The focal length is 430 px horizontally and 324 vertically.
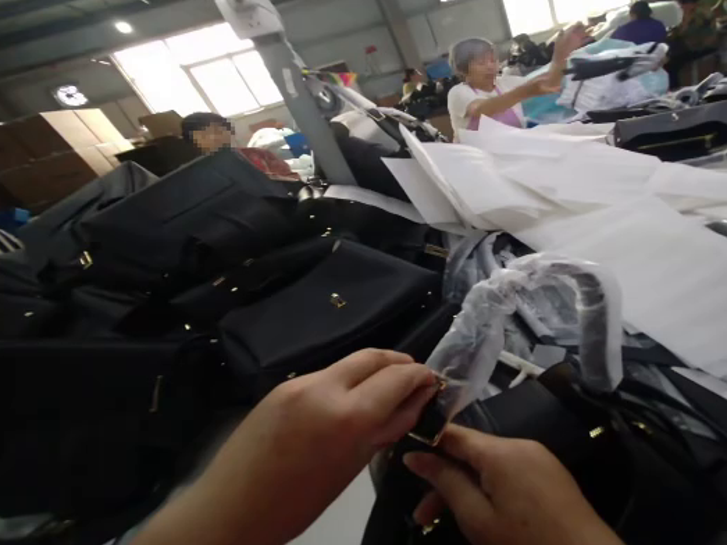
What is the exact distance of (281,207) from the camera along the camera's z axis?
0.724 metres

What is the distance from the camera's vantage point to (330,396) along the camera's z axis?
21.7cm

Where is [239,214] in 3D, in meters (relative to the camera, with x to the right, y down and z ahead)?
(-0.187, -0.124, 0.694)

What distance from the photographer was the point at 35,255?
914 millimetres

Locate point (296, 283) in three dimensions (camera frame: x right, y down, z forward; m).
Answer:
(-0.090, 0.016, 0.642)

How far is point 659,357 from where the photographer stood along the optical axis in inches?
18.64

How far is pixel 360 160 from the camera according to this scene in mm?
910

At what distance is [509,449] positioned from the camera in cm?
24.8

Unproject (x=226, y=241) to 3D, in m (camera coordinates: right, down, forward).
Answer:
(-0.198, -0.066, 0.676)

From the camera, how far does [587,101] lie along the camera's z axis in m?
1.732

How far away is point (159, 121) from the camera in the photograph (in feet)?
22.845

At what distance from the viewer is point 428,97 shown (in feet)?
13.850
